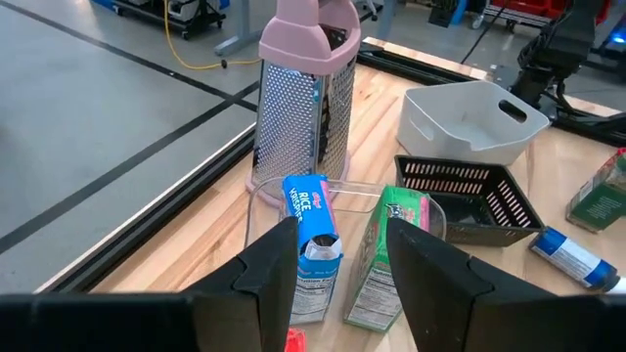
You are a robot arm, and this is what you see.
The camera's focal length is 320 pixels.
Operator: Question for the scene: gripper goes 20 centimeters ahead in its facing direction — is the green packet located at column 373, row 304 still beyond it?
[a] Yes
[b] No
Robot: b
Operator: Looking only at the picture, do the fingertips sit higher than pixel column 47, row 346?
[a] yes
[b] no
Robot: a
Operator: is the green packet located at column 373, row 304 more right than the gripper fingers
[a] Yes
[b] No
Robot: a
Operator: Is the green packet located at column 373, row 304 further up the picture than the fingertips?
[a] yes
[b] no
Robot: b
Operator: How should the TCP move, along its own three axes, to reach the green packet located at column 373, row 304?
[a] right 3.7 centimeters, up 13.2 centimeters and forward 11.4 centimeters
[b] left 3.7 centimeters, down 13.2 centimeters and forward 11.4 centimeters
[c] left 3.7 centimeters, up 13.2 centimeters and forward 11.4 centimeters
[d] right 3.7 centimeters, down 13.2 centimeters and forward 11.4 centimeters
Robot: d
